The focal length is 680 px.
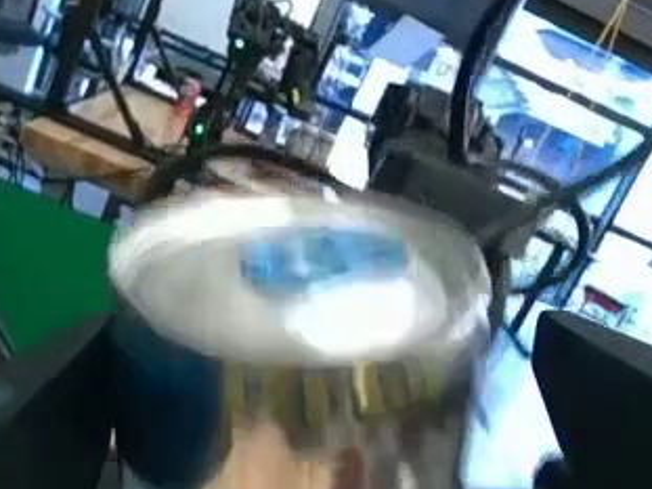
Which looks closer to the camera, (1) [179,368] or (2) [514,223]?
(1) [179,368]

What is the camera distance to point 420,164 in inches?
9.17

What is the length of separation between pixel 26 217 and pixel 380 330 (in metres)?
1.489

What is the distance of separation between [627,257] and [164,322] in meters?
4.886

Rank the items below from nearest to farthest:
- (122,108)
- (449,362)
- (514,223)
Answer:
(449,362) → (514,223) → (122,108)

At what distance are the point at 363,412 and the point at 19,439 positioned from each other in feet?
0.133

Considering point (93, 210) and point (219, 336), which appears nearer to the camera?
point (219, 336)

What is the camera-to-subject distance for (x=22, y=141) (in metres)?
1.481

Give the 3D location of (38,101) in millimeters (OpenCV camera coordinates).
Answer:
(-685, -340, 1564)

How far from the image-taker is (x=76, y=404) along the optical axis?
0.084m

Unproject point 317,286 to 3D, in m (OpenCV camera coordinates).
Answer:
(-0.001, 0.006, 0.095)

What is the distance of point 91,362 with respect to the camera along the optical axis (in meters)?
0.088

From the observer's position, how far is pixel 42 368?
80mm

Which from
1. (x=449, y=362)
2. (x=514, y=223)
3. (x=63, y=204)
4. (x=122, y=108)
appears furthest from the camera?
(x=122, y=108)

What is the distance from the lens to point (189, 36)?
12.210 feet

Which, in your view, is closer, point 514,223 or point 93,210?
point 514,223

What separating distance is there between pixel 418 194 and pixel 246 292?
0.145 meters

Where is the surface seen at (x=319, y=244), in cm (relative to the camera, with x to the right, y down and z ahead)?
(-0.1, 0.0, 10.4)

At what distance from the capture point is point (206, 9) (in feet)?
12.243

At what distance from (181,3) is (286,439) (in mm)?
3924

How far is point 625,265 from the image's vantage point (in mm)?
4555

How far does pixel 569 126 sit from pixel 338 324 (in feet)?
14.917

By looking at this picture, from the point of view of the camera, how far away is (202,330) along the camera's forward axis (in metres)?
0.085
